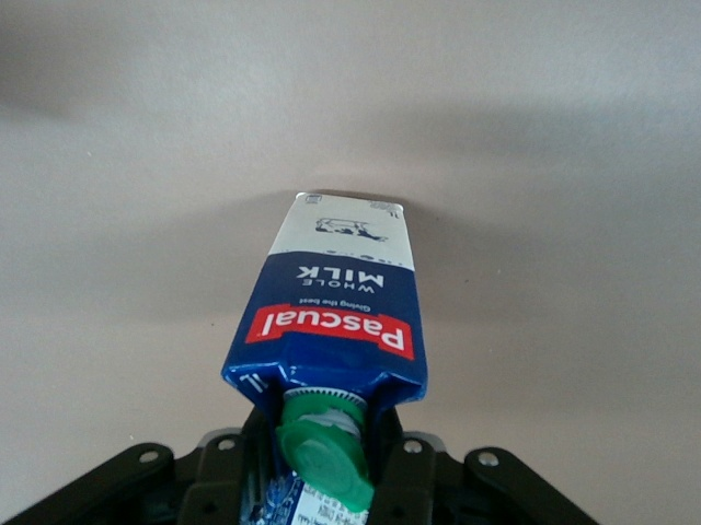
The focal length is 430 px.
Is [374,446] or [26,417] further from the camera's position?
[26,417]

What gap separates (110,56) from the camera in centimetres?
28.9

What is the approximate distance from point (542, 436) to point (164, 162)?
1.344ft

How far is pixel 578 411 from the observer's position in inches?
15.36

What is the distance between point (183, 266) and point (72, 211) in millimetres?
93

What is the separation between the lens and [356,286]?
167mm

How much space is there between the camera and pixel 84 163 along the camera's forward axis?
315 millimetres

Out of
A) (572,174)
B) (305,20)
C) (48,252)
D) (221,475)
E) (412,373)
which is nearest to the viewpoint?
(221,475)

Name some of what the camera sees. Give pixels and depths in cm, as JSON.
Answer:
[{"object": "milk", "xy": [334, 312], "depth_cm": 14.9}]

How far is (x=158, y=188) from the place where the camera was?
1.053ft

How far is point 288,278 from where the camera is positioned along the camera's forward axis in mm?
170

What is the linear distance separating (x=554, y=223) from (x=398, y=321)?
0.759ft

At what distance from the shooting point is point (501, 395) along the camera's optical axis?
38.5 centimetres

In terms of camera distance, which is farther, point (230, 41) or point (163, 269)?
point (163, 269)

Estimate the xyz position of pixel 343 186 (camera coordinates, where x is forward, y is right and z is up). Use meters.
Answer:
(0.319, -0.008, 0.061)

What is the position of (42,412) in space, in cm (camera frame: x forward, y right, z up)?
(39.8, -29.5, -13.8)

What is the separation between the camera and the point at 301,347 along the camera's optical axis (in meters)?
0.133

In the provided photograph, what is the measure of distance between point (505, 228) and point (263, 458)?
261 millimetres
